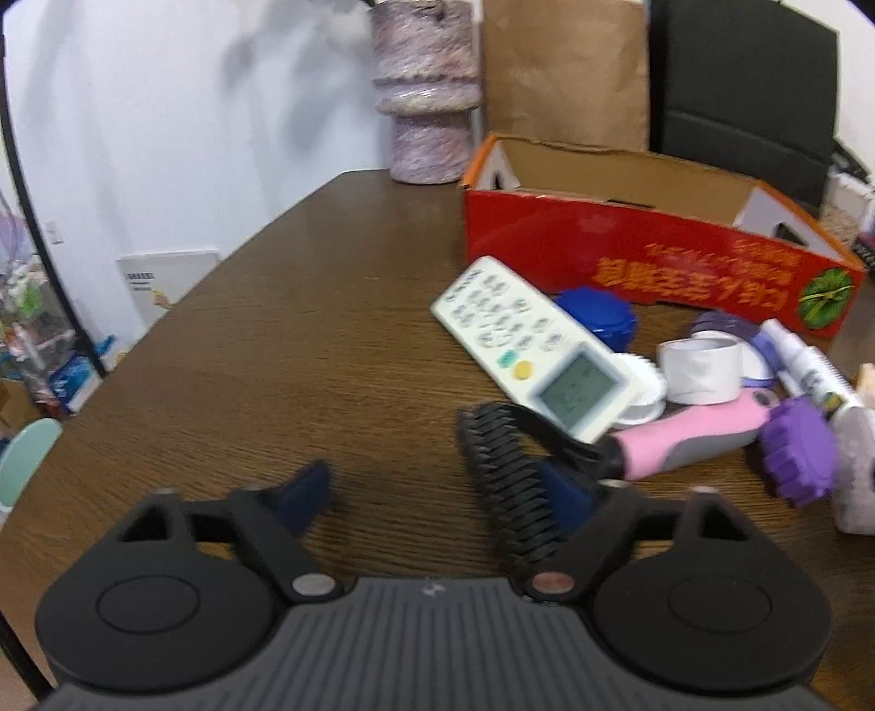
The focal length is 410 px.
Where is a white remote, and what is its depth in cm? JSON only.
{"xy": [536, 350], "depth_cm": 19.4}
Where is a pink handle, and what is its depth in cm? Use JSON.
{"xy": [695, 437], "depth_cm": 14.7}
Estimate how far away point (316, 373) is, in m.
0.22
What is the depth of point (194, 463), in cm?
17.6
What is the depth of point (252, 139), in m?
0.59
